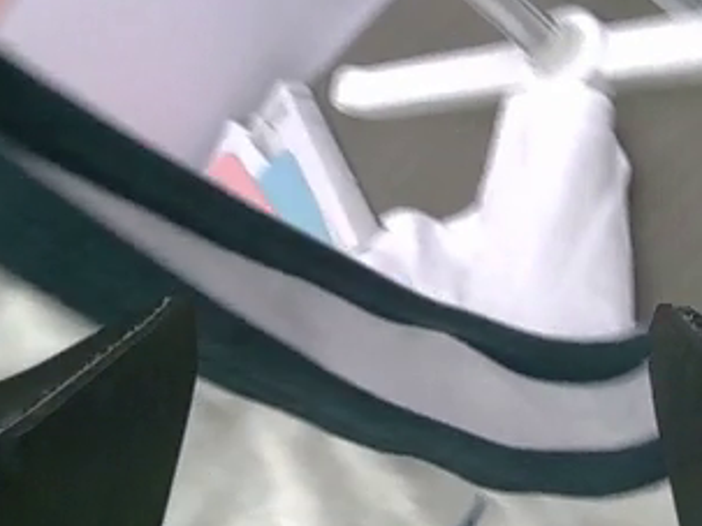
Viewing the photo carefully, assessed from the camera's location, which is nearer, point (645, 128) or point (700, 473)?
point (700, 473)

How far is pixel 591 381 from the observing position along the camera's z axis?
264mm

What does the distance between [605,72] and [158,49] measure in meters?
0.339

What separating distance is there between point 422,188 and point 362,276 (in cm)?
37.4

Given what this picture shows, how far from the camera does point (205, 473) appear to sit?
0.714ft

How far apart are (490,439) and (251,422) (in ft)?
0.198

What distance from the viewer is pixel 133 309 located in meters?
0.161

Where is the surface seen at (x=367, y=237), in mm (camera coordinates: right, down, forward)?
(11, -17, 584)

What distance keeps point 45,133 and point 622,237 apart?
0.346 meters

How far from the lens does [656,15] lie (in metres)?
0.498

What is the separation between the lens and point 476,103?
0.567m

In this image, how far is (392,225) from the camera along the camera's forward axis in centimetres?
55.4

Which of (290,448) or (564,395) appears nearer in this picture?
(290,448)

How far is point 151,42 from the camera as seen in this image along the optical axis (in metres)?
0.662

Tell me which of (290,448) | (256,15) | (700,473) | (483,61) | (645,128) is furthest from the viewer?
(256,15)

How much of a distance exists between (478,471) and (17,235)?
0.131 meters

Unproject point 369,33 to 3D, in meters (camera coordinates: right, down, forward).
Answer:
(0.014, -0.174, 0.682)

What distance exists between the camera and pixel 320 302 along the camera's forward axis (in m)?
0.200

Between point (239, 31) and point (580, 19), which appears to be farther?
point (239, 31)

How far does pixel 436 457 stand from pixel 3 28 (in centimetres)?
51.4

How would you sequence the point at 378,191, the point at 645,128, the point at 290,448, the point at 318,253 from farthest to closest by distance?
the point at 378,191
the point at 645,128
the point at 290,448
the point at 318,253

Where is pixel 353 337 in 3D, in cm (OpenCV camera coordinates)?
(0.1, 1.7, 20.7)

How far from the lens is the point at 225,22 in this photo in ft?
2.202
